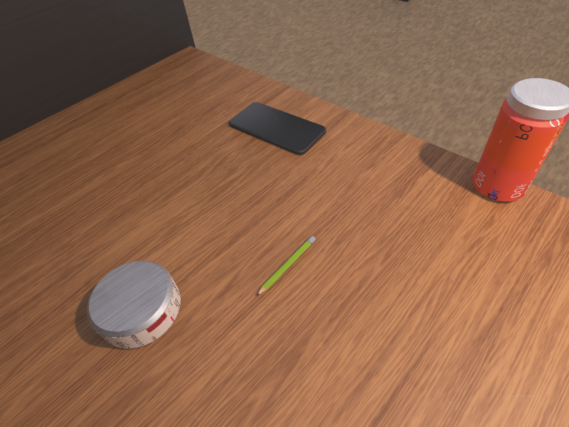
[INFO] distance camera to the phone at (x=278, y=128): 57.2 centimeters.
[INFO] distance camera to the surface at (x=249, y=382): 33.9 centimeters.
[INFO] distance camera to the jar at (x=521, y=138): 38.1 centimeters.
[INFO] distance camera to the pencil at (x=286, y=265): 41.0 centimeters.
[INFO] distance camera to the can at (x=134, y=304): 36.1 centimeters.
